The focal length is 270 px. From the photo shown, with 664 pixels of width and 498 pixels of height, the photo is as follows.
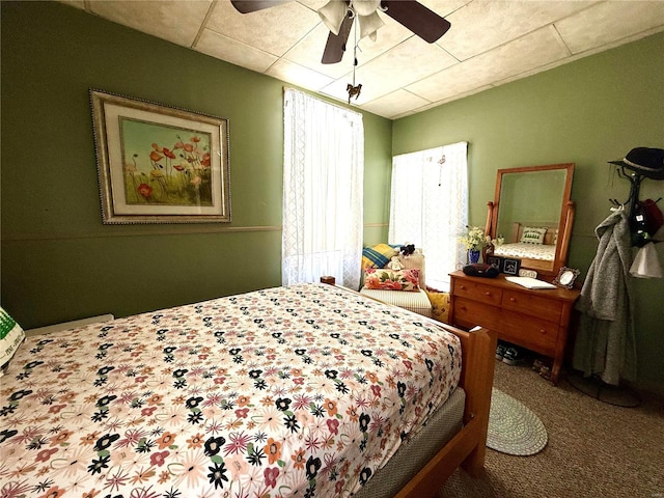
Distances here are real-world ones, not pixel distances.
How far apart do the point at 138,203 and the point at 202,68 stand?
1.24m

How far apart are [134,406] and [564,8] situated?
2949mm

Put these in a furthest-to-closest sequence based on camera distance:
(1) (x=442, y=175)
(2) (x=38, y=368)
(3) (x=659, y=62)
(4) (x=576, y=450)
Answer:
(1) (x=442, y=175) > (3) (x=659, y=62) > (4) (x=576, y=450) > (2) (x=38, y=368)

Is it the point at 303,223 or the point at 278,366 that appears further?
the point at 303,223

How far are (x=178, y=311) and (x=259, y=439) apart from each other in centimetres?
114

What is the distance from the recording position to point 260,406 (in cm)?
87

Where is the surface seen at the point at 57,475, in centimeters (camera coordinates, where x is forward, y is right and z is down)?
(64, -66, 54)

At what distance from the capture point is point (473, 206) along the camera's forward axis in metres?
2.91

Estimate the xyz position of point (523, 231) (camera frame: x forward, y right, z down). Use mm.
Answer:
(2500, 1798, -161)

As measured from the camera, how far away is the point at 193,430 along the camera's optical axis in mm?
775

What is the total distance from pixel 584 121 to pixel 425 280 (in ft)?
6.68

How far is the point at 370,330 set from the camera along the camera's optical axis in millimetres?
1413

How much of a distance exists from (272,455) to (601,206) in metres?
2.82

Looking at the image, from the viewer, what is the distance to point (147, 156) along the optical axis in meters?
2.05

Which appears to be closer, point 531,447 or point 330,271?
point 531,447

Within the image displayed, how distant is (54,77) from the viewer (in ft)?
5.64

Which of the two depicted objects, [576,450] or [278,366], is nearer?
[278,366]

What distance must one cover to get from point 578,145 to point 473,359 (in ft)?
6.93

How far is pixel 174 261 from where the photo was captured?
7.40 feet

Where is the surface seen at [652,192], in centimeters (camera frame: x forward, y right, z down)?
(189, 228, -40)

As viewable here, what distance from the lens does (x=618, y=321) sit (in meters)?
1.83

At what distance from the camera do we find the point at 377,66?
230 centimetres

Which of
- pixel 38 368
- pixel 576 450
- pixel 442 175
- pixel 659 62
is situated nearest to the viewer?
pixel 38 368
